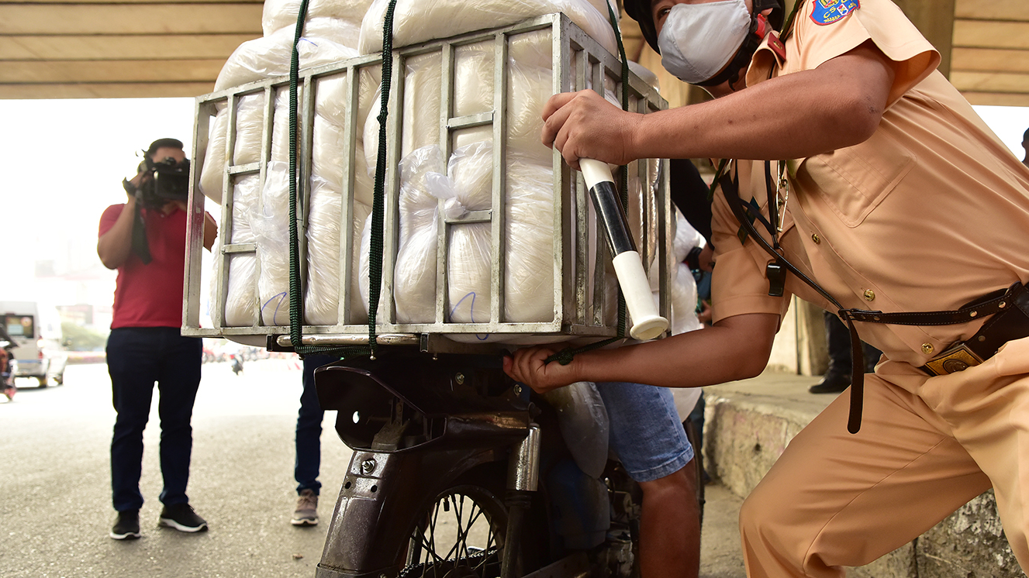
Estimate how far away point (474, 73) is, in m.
1.379
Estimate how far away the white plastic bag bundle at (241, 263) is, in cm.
164.1
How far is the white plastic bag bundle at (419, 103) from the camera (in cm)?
144.1
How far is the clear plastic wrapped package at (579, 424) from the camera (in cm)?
197.1
